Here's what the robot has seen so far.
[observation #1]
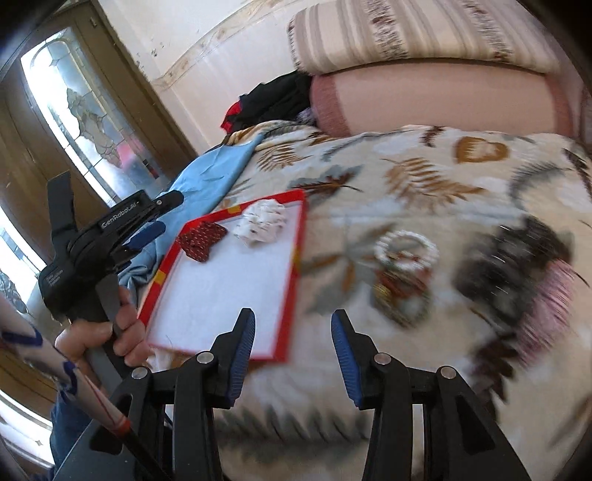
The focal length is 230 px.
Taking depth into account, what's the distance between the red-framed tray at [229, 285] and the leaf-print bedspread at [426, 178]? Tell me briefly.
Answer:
That's roughly 33.5 cm.
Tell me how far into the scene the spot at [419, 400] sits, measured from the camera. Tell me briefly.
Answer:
Depth: 6.2 cm.
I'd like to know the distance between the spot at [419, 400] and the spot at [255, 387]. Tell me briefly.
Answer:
17.7 cm
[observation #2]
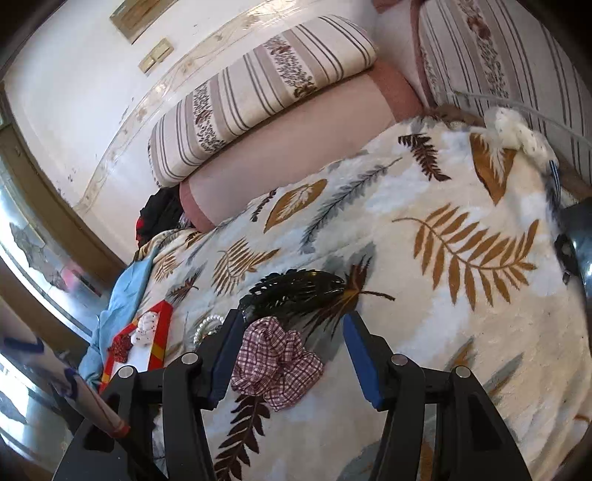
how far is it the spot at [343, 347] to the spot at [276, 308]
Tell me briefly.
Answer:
About 8.4 cm, straight-line.
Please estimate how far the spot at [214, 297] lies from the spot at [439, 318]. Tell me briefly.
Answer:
About 35.1 cm, straight-line.
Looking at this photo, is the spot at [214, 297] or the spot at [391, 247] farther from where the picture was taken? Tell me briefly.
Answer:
The spot at [214, 297] is the more distant one.
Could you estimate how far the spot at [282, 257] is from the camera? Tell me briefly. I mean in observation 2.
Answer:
Somewhere near 35.5 cm.
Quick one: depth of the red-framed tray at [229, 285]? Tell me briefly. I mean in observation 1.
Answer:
I'd say 30.1 cm.
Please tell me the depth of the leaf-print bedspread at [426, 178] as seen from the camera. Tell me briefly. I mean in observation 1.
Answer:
It's about 29.5 cm away.
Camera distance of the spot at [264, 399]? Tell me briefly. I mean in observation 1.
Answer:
About 18.5 cm from the camera.
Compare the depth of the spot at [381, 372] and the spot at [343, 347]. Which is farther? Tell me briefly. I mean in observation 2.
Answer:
The spot at [343, 347] sits farther back.
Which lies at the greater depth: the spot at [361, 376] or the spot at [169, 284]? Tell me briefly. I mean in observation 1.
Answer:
The spot at [169, 284], it's more distant.
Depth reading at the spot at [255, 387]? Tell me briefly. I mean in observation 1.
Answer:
Looks like 19.7 cm.
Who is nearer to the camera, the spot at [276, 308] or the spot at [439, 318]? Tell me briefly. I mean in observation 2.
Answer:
The spot at [439, 318] is nearer the lens.
